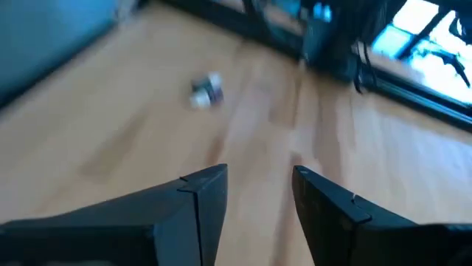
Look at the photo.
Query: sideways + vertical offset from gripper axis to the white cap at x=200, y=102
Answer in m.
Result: 0.065 metres to the left / 0.021 metres down
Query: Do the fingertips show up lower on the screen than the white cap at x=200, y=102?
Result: Yes
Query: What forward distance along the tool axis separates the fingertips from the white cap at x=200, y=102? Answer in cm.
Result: Around 22.7 centimetres
